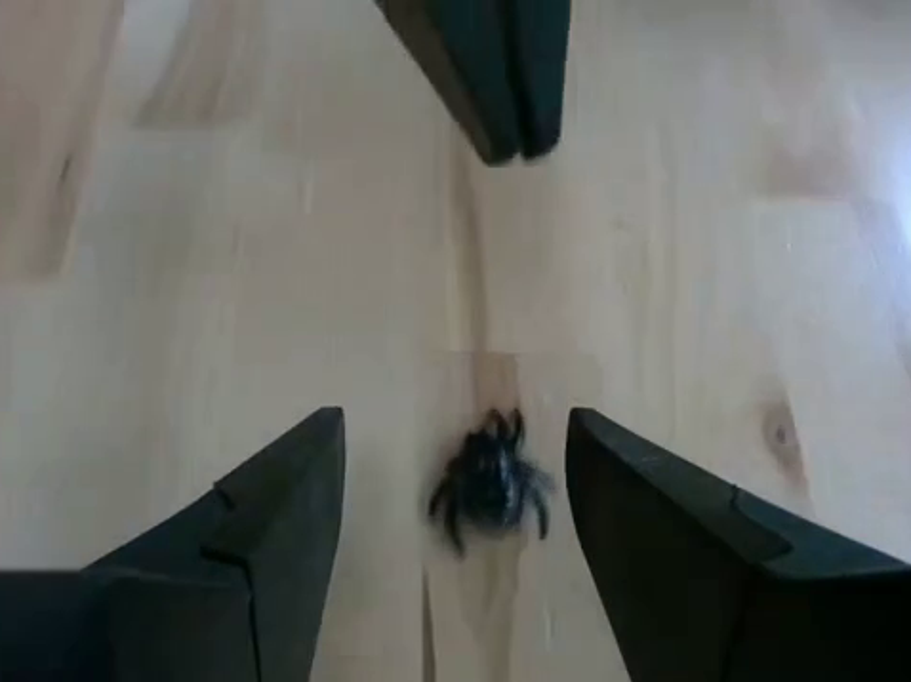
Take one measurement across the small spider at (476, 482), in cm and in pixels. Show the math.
Real size ≈ 2.4 cm
Opposite edges: (434, 491), (540, 469)
Size in pixels = sqrt((540 - 434)^2 + (491 - 469)^2) = 108 px
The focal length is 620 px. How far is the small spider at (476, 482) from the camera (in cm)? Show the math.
Depth = focal length * real size / size in pixels = 620 * 2.4 / 108 = 13.8 cm
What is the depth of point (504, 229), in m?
0.159
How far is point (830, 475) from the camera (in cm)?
13.9
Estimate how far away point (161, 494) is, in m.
0.130
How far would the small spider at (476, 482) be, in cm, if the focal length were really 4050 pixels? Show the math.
Depth = focal length * real size / size in pixels = 4050 * 2.4 / 108 = 90.0 cm
